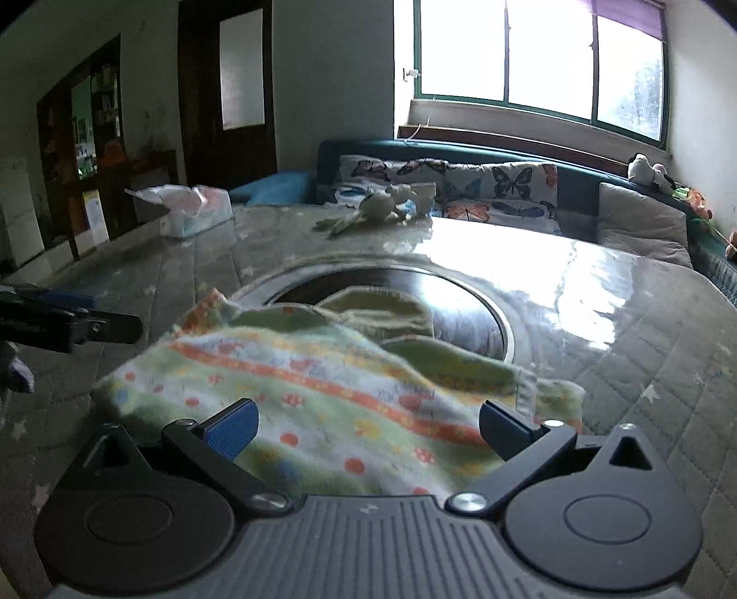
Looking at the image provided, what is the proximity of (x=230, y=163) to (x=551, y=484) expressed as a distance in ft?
9.277

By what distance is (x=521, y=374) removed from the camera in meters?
0.215

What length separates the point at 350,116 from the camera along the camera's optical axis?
175.2 cm

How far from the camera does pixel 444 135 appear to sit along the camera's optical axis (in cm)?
184.4

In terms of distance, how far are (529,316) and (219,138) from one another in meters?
2.789

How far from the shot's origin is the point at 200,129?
218.8cm

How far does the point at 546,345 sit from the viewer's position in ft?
0.890

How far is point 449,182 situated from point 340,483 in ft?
5.490

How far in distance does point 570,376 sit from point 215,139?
9.539 feet

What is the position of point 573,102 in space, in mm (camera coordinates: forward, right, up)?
(1832, 1540, 1620)

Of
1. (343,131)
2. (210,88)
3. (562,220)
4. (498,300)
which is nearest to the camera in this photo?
(498,300)

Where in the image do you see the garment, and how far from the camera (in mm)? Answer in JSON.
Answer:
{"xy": [323, 392], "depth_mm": 199}

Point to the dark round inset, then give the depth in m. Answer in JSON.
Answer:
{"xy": [461, 314], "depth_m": 0.317}

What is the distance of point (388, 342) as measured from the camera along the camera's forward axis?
25.6cm

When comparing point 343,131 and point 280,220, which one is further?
point 343,131

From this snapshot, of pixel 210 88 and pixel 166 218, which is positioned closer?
pixel 166 218

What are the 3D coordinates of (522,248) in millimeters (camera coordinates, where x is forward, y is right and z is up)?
(467, 231, 106)

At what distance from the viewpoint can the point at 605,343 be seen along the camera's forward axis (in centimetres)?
26.9

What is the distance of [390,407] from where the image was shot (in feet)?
0.642
